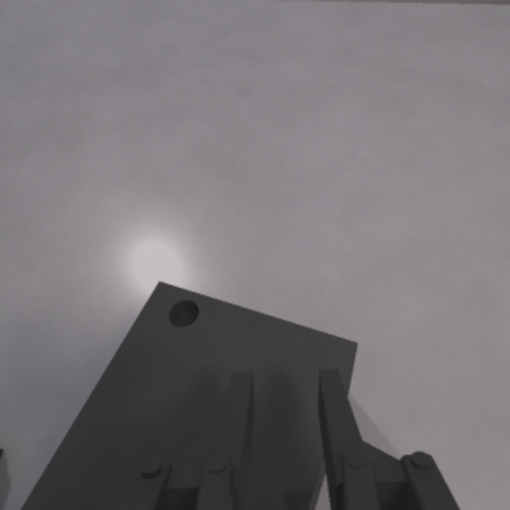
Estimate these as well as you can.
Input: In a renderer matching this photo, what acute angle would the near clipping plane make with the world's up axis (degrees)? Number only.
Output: 55
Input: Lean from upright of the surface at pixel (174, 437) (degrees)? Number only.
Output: 90
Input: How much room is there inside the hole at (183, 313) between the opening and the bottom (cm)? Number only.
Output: 1.1
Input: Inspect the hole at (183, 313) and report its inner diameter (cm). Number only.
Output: 1.4
